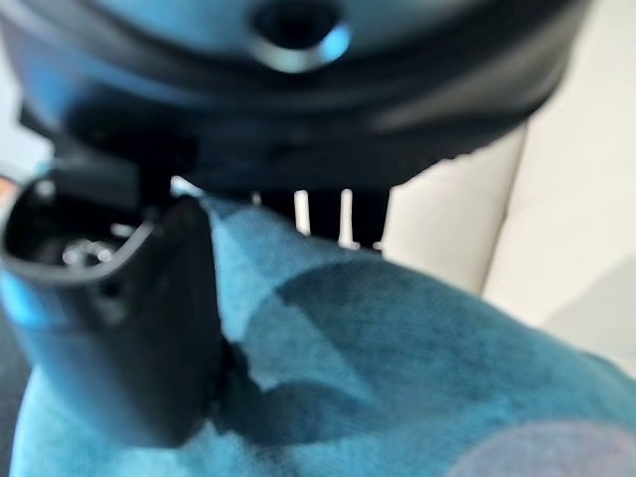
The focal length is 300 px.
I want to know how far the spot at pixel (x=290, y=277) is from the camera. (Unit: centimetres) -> 9.7 centimeters
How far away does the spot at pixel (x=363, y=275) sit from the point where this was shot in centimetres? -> 9.6 centimeters
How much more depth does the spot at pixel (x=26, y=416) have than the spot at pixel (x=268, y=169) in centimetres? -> 2.6 centimeters
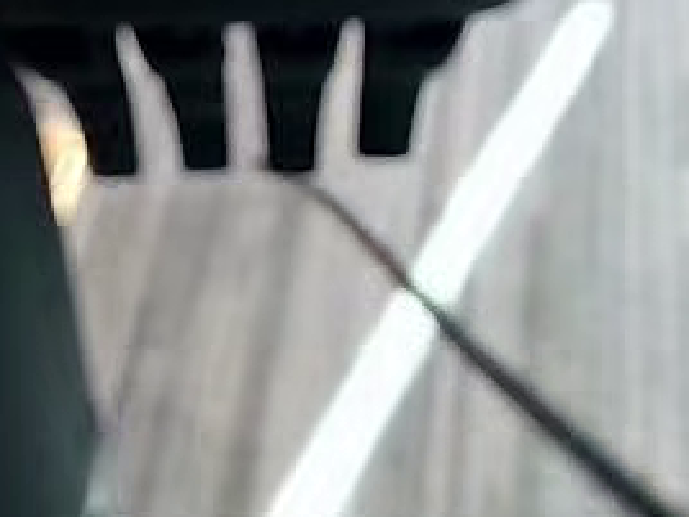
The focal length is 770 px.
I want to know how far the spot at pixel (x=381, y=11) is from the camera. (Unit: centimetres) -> 7.0 centimeters
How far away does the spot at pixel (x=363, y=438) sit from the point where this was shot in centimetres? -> 65.2 centimeters
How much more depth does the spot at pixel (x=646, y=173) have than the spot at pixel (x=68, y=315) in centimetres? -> 67.1 centimeters
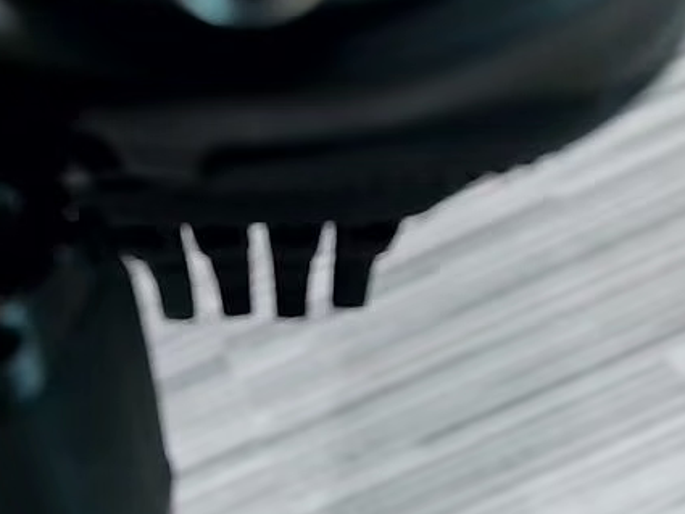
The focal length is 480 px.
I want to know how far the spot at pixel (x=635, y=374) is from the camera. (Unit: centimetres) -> 60.3 centimeters
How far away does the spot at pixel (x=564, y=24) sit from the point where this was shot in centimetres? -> 5.4 centimeters
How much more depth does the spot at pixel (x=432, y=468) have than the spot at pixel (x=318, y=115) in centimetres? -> 51.2 centimeters
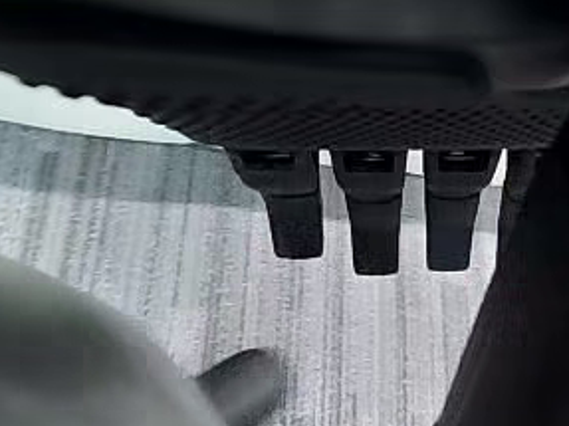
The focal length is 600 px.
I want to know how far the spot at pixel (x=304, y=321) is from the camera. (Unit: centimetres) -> 66.1 centimeters
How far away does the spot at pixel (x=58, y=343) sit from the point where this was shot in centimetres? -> 19.4 centimeters
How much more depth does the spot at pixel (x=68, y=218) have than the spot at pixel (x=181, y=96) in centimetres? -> 63.0 centimeters
